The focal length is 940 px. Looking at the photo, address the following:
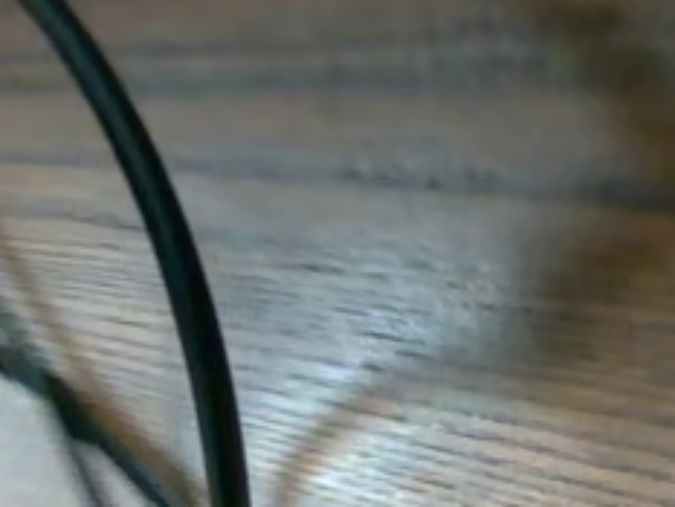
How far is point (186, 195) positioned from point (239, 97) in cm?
1.7

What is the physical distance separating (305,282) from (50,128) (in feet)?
0.138

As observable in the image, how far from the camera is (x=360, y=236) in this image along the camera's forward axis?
9.7 centimetres

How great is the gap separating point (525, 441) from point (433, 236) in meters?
0.024

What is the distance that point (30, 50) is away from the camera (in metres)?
0.115

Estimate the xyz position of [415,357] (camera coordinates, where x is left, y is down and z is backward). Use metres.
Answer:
(-0.008, 0.011, -0.100)

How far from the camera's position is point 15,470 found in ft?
0.608

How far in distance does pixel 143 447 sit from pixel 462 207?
0.266 ft

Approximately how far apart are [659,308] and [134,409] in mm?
88

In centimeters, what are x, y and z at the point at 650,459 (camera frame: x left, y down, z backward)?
(-2.8, 1.9, -8.9)

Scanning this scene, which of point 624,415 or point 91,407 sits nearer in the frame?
point 624,415

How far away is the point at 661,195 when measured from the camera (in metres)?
0.076

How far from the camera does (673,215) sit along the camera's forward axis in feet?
0.249

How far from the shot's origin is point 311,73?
0.297ft

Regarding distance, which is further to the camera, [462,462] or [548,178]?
[462,462]

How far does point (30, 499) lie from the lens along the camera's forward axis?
0.189m

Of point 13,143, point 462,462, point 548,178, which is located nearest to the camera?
point 548,178

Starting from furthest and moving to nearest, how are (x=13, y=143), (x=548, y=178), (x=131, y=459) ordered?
1. (x=131, y=459)
2. (x=13, y=143)
3. (x=548, y=178)

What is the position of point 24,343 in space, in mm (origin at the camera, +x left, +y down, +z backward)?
(53, 15, -155)

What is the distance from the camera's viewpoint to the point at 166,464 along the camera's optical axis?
5.71 inches

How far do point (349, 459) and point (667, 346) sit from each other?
0.047 metres

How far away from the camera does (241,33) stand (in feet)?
0.306

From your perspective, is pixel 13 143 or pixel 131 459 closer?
pixel 13 143
